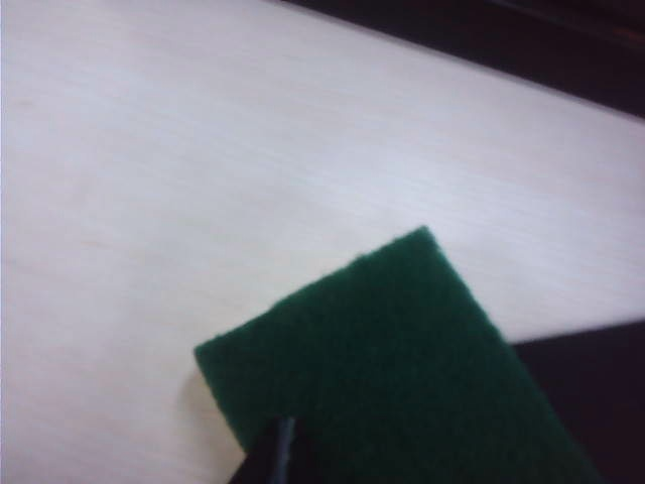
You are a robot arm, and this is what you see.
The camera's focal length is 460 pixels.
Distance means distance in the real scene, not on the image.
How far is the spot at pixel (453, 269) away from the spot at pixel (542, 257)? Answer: about 3.5 centimeters
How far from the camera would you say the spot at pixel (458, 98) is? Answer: about 18.7 centimeters
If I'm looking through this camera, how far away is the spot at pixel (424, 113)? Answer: about 18.1 centimeters
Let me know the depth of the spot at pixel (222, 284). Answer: about 14.2 centimeters
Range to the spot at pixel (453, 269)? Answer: about 15.7 centimeters
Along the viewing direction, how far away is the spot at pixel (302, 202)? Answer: about 15.7 centimeters
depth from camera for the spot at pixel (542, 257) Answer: about 16.5 centimeters
